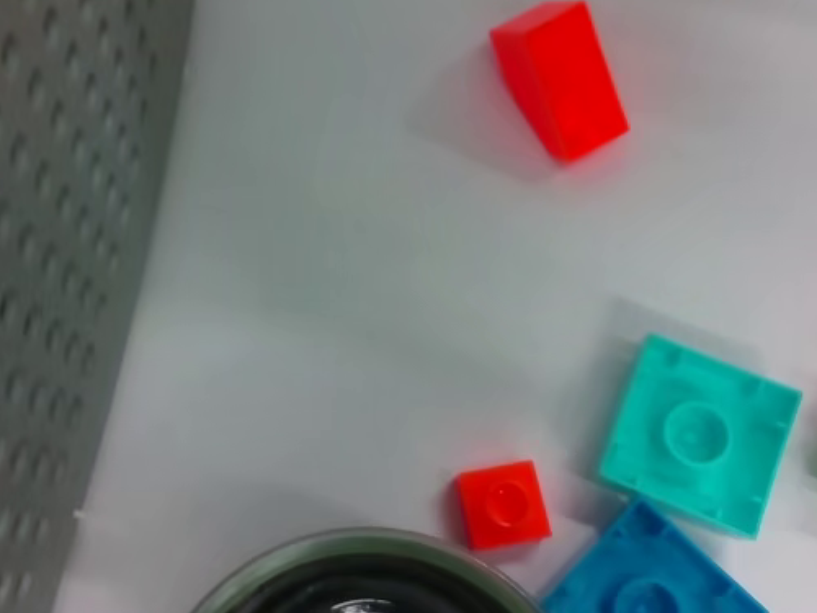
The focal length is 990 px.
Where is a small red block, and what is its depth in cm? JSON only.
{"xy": [505, 514], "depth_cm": 19.9}
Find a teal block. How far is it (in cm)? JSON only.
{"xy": [698, 440], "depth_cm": 20.2}
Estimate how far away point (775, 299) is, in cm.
21.5
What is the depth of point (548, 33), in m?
0.21
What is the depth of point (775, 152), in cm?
22.4
